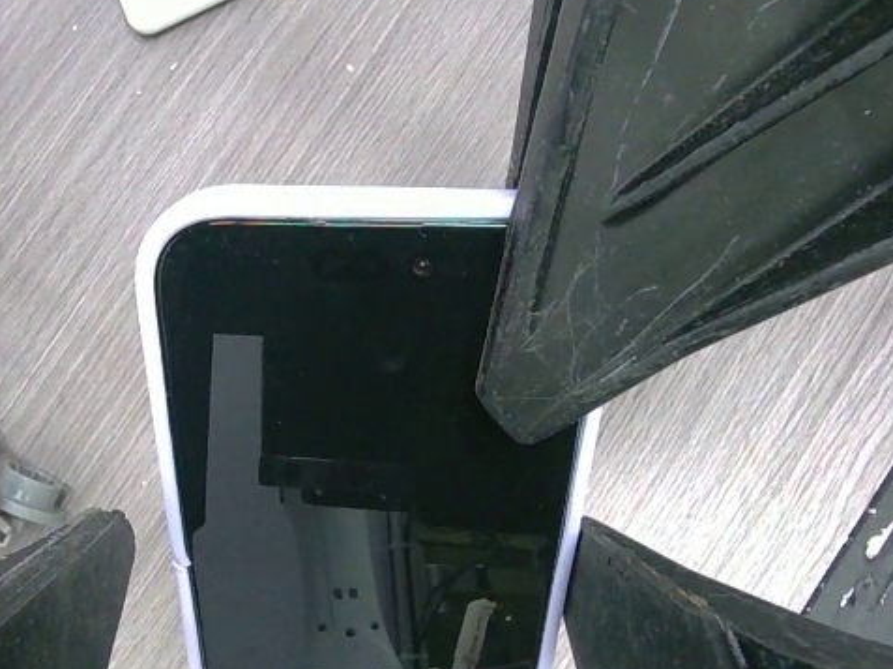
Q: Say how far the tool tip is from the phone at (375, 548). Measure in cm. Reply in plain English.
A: Measured at the fingertips, my distance to the phone at (375, 548) is 1.6 centimeters.
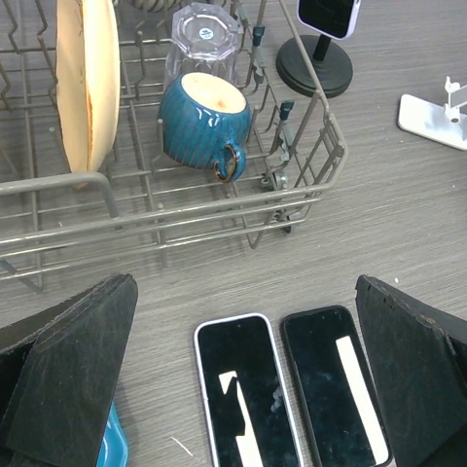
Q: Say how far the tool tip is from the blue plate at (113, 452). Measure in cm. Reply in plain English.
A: Measured at the fingertips, my distance to the blue plate at (113, 452) is 24.5 centimeters.
